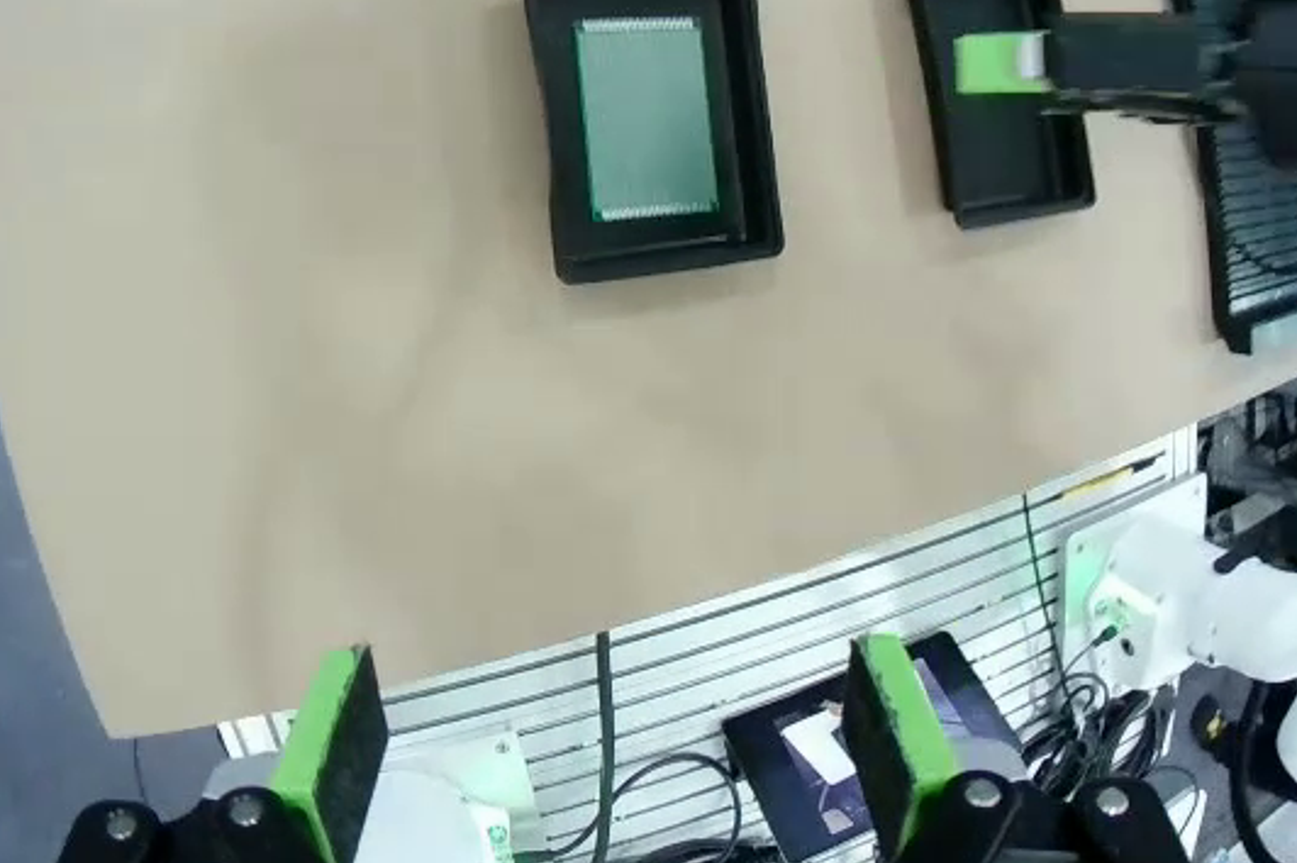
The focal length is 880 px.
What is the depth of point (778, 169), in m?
0.538
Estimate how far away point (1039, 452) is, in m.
0.630
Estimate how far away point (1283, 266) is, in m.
0.662
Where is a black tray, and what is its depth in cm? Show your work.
Pixel: (686, 1)
Opposite edges: (547, 120), (763, 94)
Apparent size = √((763 − 547)² + (120 − 94)²) = 218 px
Real size ≈ 12.9 cm
Depth = focal length × real size / apparent size = 880 × 12.9 / 218 = 52.1 cm
